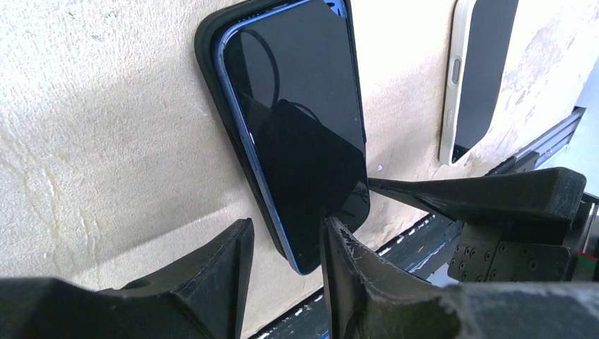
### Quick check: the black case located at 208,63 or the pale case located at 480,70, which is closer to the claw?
The black case.

